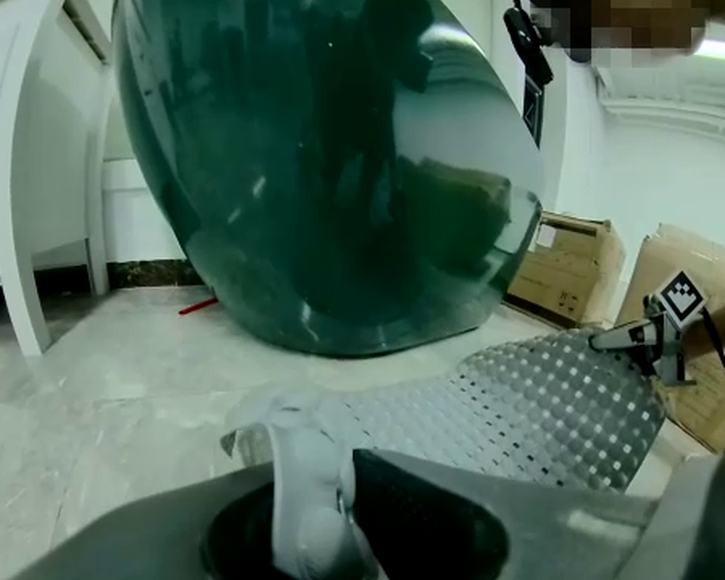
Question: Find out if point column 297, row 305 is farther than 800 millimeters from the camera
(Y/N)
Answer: N

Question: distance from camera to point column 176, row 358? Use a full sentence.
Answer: The camera is separated from point column 176, row 358 by 372 millimeters.

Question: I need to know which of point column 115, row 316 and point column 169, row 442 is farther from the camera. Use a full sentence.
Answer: Comparing how far point column 115, row 316 and point column 169, row 442 are from the camera, the farther is point column 115, row 316.

